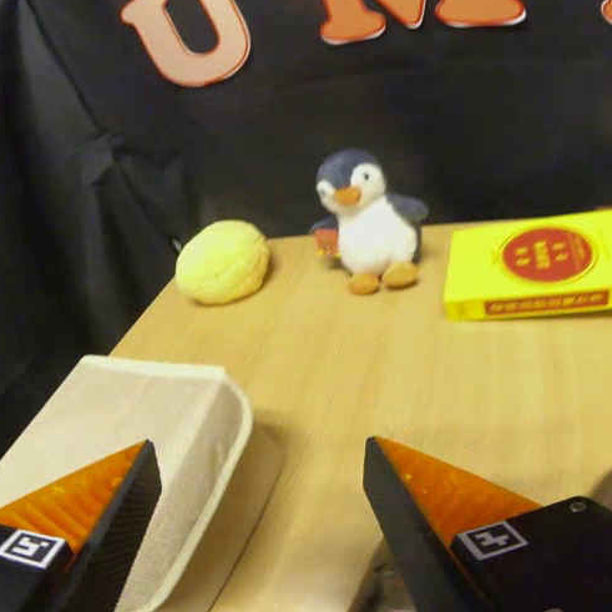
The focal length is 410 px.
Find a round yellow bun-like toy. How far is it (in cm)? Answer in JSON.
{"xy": [224, 256], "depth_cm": 65.9}
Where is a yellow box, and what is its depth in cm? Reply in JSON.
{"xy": [540, 266], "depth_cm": 43.1}
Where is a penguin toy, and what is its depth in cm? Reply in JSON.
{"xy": [374, 222], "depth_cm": 57.2}
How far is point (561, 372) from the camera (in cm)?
35.2
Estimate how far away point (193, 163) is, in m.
0.940
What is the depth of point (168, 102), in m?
0.837
